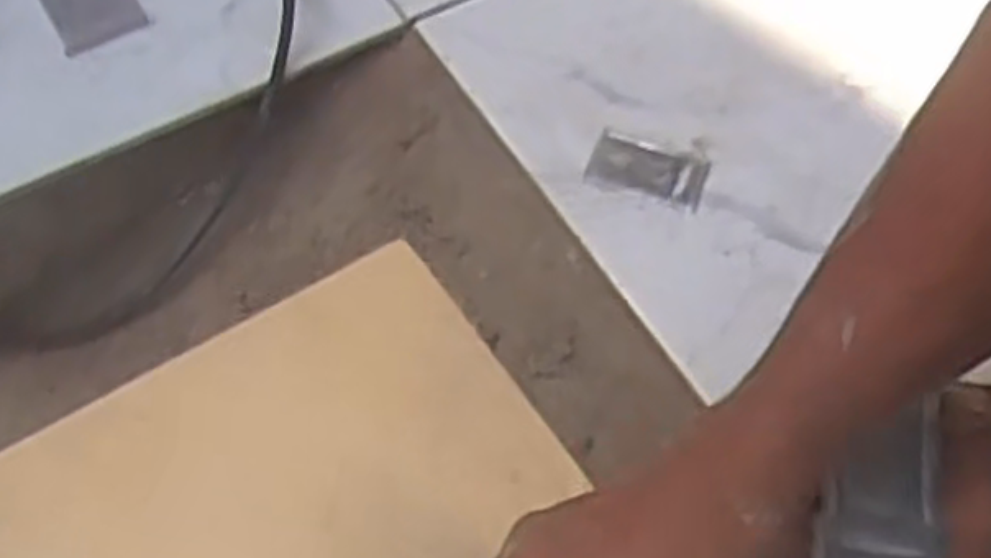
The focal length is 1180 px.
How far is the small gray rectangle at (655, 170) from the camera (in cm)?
59.2
